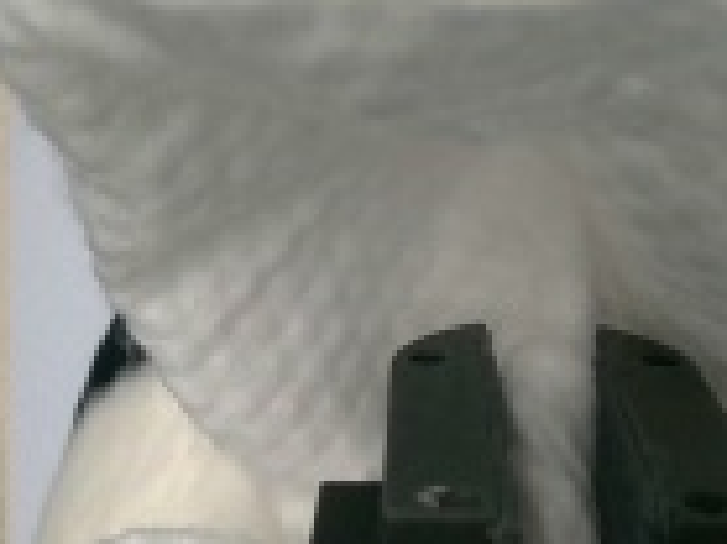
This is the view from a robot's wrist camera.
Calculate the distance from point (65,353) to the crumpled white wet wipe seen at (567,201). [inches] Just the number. 6.5
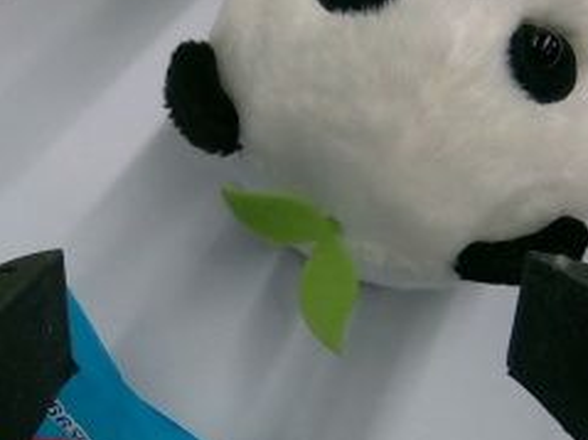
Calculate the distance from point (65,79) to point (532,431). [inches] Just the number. 9.3
